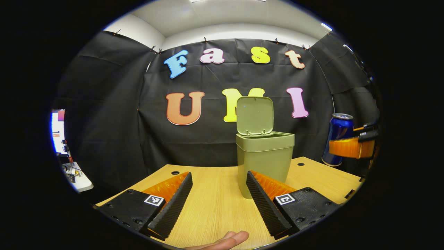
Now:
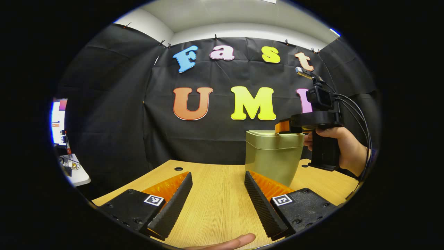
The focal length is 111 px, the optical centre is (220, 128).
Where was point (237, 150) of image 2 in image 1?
[231, 152]
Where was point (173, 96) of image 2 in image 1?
[166, 101]
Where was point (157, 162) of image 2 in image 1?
[155, 167]
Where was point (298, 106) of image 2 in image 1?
[289, 105]
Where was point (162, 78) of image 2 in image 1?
[155, 85]
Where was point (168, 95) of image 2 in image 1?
[161, 101]
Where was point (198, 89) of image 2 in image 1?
[190, 94]
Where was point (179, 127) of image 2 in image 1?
[174, 132]
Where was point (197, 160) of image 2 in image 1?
[193, 164]
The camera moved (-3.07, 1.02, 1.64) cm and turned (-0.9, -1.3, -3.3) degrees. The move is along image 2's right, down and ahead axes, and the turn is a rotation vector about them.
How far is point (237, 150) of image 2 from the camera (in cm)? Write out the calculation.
Same point in image 1: (231, 152)
Lens distortion: small
Corrected for the turn = (231, 152) rotated by (0.9, 1.3, 3.3) degrees = (232, 151)
Disparity in x = 232 - 237 = -5 px, too small to triangulate
Depth: about 77.7 cm
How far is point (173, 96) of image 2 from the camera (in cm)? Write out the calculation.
Same point in image 1: (166, 101)
Lens distortion: too large to triangulate
Depth: about 77.2 cm
